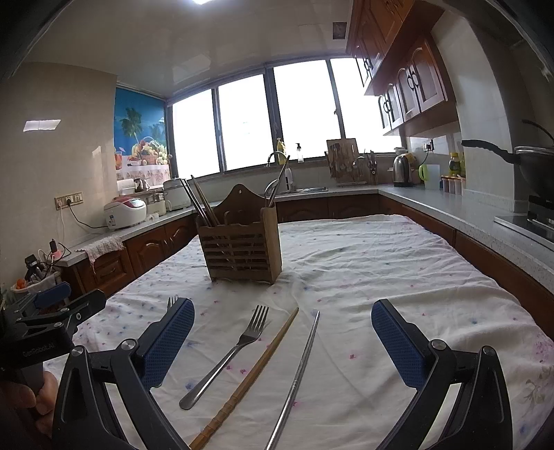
**Question:** Need the closer of the surface at (407, 76) and the surface at (226, 134) to the camera.
**Answer:** surface at (407, 76)

**Question:** What's the range from the camera to the surface at (386, 314) (metres)? Just the number.
**Answer:** 0.08

**Question:** Estimate the camera's range to the surface at (305, 189). Use metres. Just the number.
**Answer:** 1.85

**Question:** Give me the depth of the surface at (286, 181). Use metres. Just the number.
**Answer:** 1.91

**Question:** How much is the distance from the surface at (407, 76) to the surface at (305, 189) (metres)? Just the number.
**Answer:** 1.28

**Question:** For the surface at (353, 221) and the surface at (220, 83), which is farther from the camera?
**Answer:** surface at (220, 83)

**Question:** how far is the surface at (220, 83) from the surface at (286, 181) in real life
Use metres. Just the number.
**Answer:** 1.44

